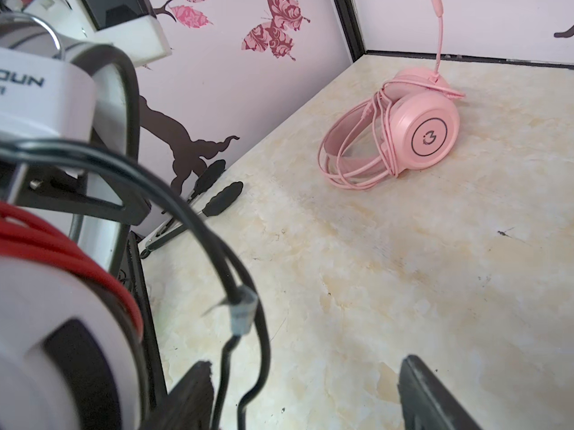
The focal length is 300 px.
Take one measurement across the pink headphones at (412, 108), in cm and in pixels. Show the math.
Actual span ≈ 13.9 cm
Edges: (382, 85), (455, 140)
Span in pixels = √((455 - 382)² + (140 - 85)²) = 91 px
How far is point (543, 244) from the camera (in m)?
0.310
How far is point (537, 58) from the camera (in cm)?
51.2
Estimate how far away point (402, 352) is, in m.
0.301
